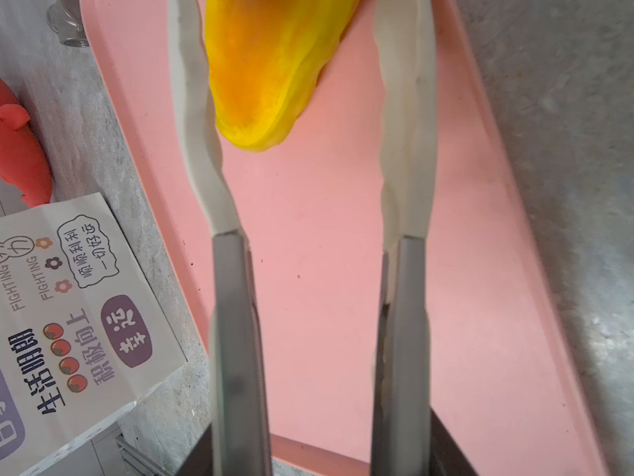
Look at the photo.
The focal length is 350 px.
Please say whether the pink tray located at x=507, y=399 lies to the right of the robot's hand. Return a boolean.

true

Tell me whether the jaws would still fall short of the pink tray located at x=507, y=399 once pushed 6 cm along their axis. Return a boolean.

false

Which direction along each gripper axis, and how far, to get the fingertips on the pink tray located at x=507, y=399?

right: 7.8 cm, down: 3.9 cm, forward: 3.4 cm

